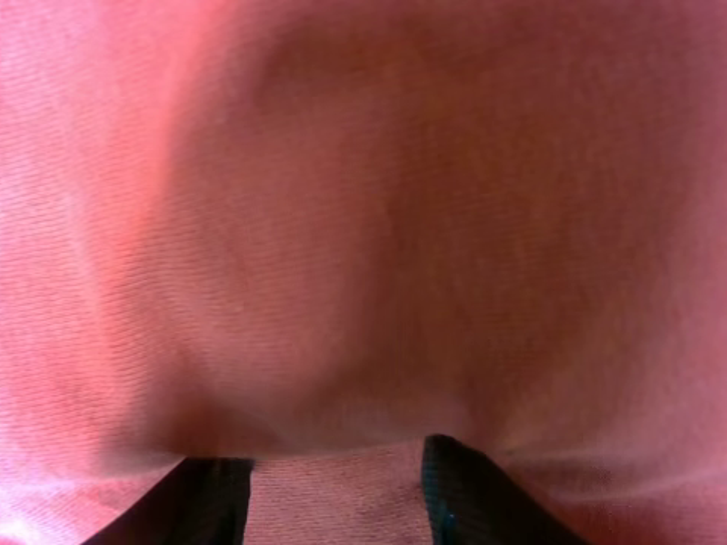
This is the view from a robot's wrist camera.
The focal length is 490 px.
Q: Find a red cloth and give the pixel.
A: (341, 227)
